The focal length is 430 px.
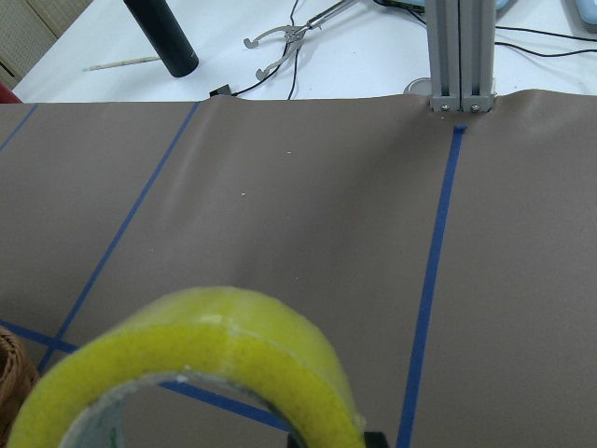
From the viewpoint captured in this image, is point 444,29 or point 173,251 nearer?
point 444,29

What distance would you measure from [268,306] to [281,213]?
356mm

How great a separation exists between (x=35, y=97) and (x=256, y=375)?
1244 mm

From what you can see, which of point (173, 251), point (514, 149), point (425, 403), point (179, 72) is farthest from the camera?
point (179, 72)

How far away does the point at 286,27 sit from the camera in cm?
90.8

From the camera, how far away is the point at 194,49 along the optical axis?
0.98 meters

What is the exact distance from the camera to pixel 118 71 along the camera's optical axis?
3.421 ft

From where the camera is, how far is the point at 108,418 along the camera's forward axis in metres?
0.13

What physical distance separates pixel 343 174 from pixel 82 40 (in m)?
1.07

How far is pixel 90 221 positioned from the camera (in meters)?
0.60

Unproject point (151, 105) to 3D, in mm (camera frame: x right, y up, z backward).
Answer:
(-246, 197, -721)

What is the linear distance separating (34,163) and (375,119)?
58.2cm

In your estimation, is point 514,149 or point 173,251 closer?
point 514,149

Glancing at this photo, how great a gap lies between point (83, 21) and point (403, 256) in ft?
4.30

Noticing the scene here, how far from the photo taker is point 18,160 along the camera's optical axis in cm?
75.8

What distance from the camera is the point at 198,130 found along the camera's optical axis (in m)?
0.64

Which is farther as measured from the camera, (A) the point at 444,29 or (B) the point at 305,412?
(A) the point at 444,29

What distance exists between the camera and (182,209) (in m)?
0.56

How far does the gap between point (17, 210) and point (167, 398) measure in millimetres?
447

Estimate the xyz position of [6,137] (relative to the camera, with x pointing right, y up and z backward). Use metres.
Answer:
(-0.556, 0.162, -0.817)

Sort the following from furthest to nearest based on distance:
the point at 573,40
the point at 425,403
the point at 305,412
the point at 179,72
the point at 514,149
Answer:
the point at 179,72 > the point at 573,40 > the point at 514,149 > the point at 425,403 > the point at 305,412

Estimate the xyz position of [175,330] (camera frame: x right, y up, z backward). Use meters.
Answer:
(-0.032, -0.028, -0.112)

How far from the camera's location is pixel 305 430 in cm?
11.8
